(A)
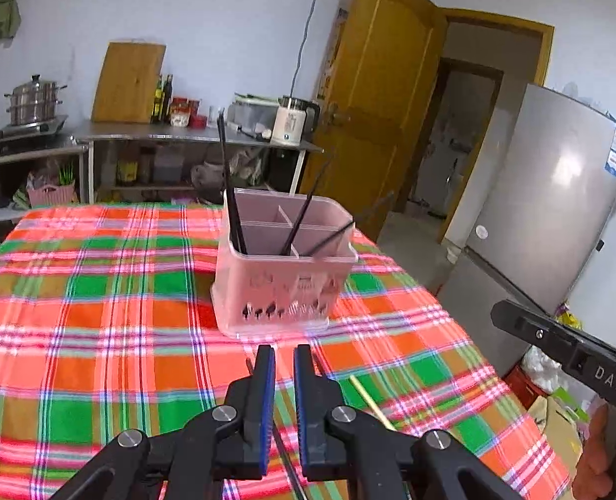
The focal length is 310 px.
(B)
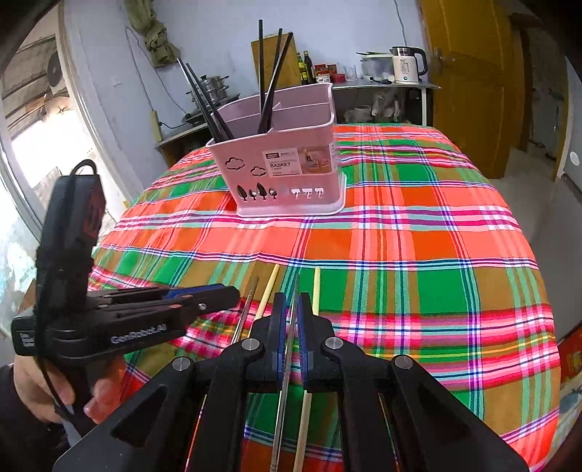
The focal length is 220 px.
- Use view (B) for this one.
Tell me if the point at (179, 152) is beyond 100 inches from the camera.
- no
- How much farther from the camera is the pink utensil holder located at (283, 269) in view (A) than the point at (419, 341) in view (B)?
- 7.0 inches
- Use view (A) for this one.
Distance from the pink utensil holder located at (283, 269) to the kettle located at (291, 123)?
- 48.8 inches
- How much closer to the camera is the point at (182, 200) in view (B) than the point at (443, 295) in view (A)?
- 35.1 inches
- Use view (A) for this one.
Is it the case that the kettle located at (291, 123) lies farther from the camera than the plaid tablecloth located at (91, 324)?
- yes
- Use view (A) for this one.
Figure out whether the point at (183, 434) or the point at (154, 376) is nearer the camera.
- the point at (183, 434)
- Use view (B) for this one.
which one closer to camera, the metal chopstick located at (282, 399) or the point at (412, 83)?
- the metal chopstick located at (282, 399)
